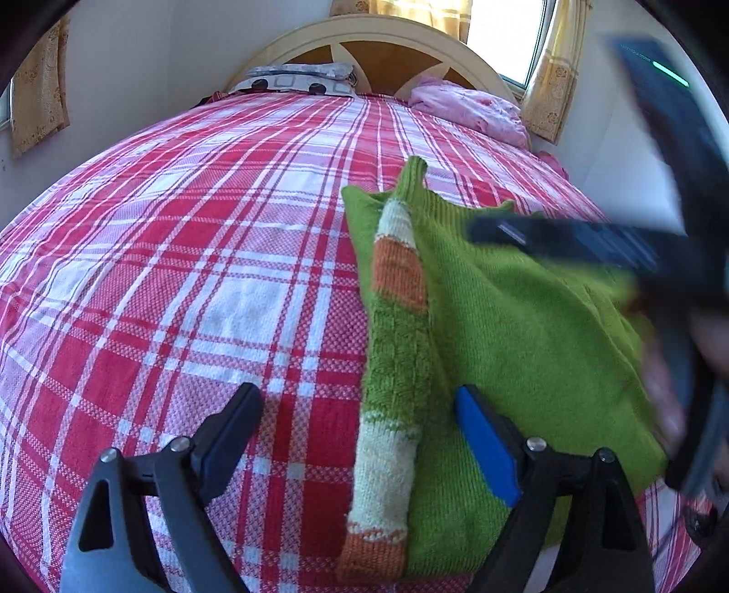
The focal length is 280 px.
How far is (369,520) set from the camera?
0.069 meters

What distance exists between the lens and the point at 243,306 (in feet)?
0.464

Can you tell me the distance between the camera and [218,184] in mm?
232

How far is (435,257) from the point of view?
0.154m

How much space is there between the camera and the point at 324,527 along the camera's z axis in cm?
8.0

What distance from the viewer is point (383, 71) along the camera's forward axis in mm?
1098

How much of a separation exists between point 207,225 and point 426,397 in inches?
7.55

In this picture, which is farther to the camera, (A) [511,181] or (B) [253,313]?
(A) [511,181]

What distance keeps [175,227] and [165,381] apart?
0.135 m

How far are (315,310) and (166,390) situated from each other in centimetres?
8.7

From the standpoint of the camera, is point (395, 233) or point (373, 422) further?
point (395, 233)

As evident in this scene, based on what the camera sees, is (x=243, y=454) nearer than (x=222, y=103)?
Yes

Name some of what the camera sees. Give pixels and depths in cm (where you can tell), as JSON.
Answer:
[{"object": "plaid bed", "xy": [182, 274], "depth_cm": 14.9}, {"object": "headboard", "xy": [378, 50]}]

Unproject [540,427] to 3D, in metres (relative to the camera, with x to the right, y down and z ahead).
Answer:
(0.083, 0.053, 0.098)

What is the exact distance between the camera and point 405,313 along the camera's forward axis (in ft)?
0.374

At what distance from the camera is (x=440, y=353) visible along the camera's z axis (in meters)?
0.117

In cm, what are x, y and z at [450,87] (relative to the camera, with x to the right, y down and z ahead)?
(47.1, -111.5, 99.9)

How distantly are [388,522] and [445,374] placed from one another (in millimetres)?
64
